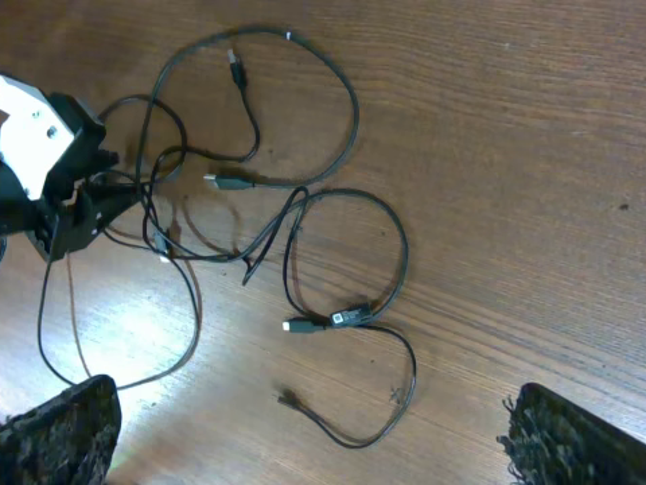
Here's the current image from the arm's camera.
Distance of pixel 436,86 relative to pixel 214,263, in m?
0.250 metres.

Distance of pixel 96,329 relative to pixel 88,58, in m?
0.293 metres.

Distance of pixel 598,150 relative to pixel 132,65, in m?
0.416 metres.

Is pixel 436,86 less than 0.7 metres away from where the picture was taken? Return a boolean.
True

